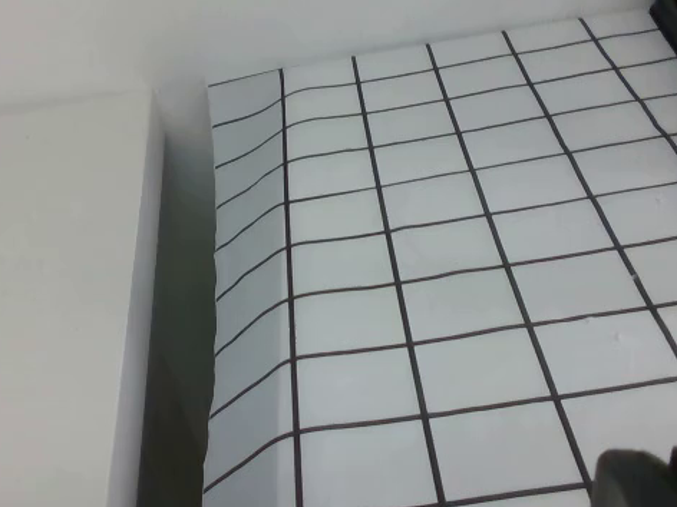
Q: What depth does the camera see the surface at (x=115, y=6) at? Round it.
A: 23 inches
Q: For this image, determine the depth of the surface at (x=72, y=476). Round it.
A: 15 inches
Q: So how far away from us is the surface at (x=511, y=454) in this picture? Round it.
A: 15 inches
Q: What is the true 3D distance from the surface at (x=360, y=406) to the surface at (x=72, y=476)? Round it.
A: 5 inches
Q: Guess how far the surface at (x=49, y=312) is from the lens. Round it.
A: 18 inches
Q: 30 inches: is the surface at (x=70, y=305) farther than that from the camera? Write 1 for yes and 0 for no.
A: 0
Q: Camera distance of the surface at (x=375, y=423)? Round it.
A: 15 inches
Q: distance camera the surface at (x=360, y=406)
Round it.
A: 16 inches
